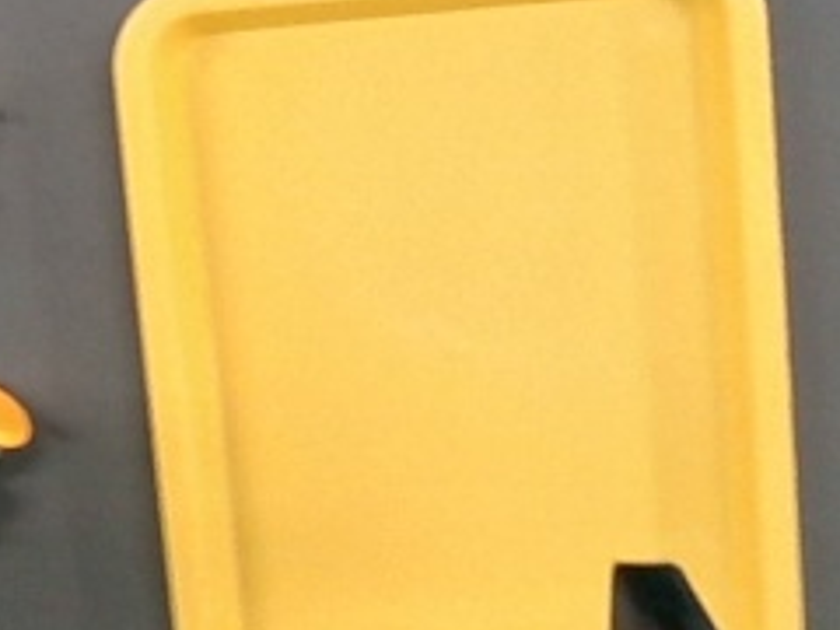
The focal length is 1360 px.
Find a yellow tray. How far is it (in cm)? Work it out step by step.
Pixel: (456, 197)
Edges: (149, 375), (780, 317)
Apparent size = sqrt((780 - 149)^2 + (375 - 317)^2) = 634 px
Real size: about 26.3 cm
Depth = focal length * real size / apparent size = 1360 * 26.3 / 634 = 56.4 cm
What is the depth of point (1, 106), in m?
0.60
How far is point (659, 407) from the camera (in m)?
0.59
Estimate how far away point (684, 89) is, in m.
0.57
